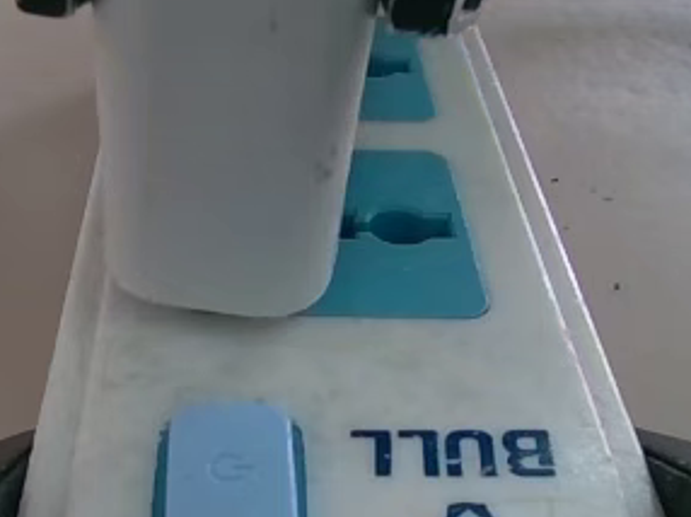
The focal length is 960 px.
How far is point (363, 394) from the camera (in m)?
0.095
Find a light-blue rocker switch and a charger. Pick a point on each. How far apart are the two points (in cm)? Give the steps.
Light-blue rocker switch: pixel (233, 503), depth: about 8.1 cm
Charger: pixel (242, 47), depth: about 7.9 cm
Gap across the image: about 3.8 cm
Depth gap = 8.1 - 7.9 = 0.2 cm
Distance = sqrt(gap across the image^2 + depth gap^2) = sqrt(3.8^2 + 0.2^2) = 3.8 cm
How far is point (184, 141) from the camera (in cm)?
8.8
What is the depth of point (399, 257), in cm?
11.2
